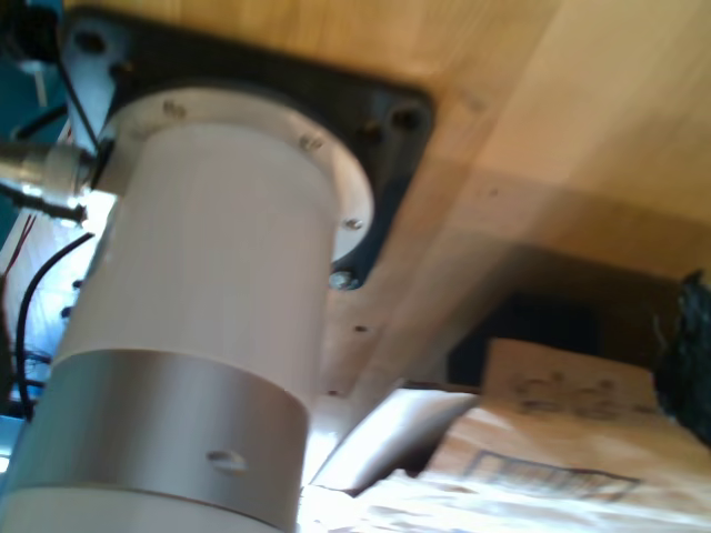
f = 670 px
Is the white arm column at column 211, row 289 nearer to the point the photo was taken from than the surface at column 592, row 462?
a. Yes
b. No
a
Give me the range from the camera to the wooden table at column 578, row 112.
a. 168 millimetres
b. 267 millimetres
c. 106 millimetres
b
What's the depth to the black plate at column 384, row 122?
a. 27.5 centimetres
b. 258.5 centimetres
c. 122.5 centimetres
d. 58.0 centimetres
a
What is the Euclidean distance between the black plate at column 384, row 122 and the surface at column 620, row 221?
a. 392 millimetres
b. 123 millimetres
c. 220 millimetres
b
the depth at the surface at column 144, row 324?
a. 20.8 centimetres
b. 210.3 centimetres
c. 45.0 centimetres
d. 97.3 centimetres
a
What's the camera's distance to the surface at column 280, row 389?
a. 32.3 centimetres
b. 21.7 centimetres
b
